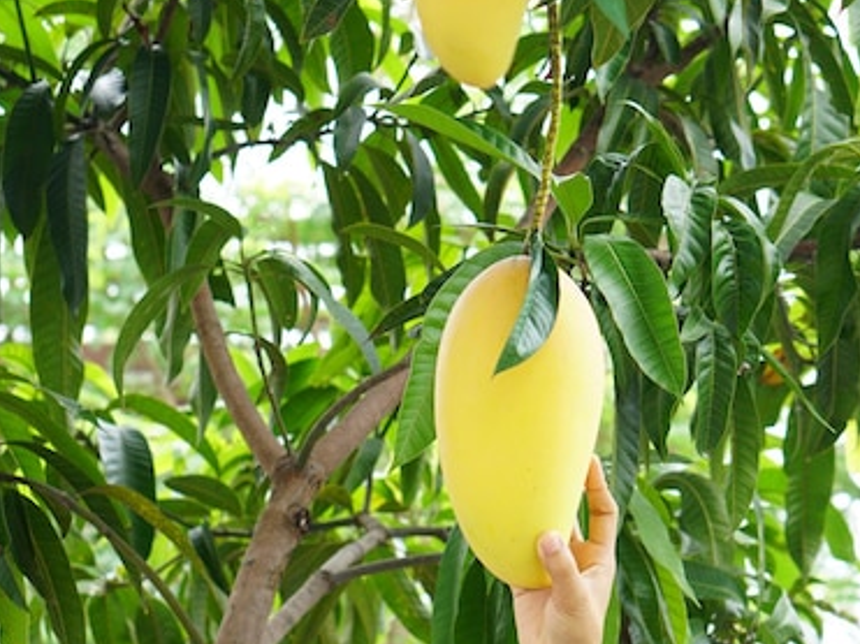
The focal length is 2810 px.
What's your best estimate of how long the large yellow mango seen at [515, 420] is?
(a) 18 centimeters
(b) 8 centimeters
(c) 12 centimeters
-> a
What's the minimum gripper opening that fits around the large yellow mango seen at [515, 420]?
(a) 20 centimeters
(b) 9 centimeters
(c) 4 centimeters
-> b
